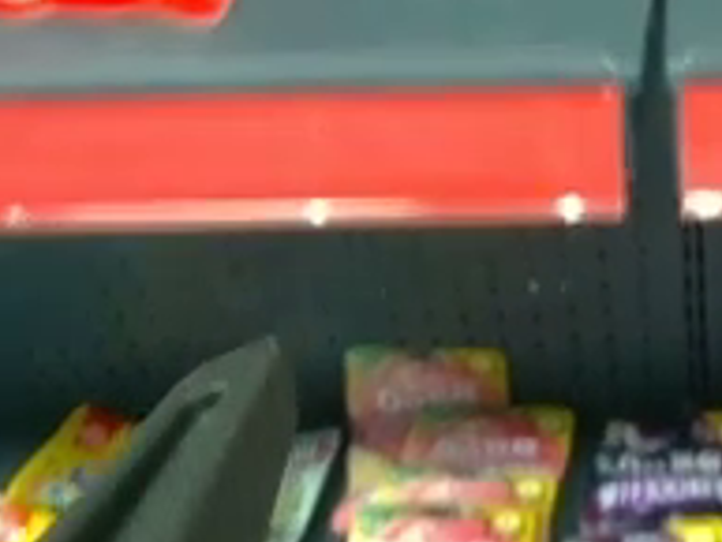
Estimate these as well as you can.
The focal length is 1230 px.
Q: the depth at the point at <1, 349>? Use mm. No need to be exact. Digits only.
A: 960
Q: Verify: the point at <555, 147> has smaller depth from the camera than the point at <349, 13>.
A: Yes.
Q: Which object, the point at <405, 297> or the point at <166, 132>, has more distance to the camera?
A: point at <405, 297>
Q: Camera-to-point at <708, 166> range? Use mm. No need to be exact. Digits only.
A: 377
